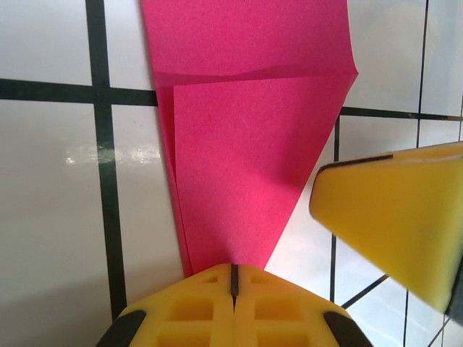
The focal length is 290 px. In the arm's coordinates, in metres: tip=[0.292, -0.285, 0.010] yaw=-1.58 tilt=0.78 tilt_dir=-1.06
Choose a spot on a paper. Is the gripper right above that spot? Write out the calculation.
Paper: at (246, 144)
Where the gripper would land: (227, 275)
Error right in the image ≈ 0.006 m
Error up in the image ≈ 0.043 m
Image right, in the arm's axes = (cos(yaw), sin(yaw)) = (cos(-1.58), sin(-1.58)) = (-0.009, -1.000)
Image up, in the arm's axes = (-sin(yaw), cos(yaw)) = (1.000, -0.009)
Move = error right · image right + error up · image up = 0.006 · (-0.009, -1.000) + 0.043 · (1.000, -0.009) = (0.043, -0.006) m
Target = tip + move = (0.292, -0.285) + (0.043, -0.006) = (0.335, -0.291) m
Distance to move = √(0.043² + (-0.006)²) = 0.043 m
Lined up (within 0.02 m)? 0.043 ≥ 0.02, so no
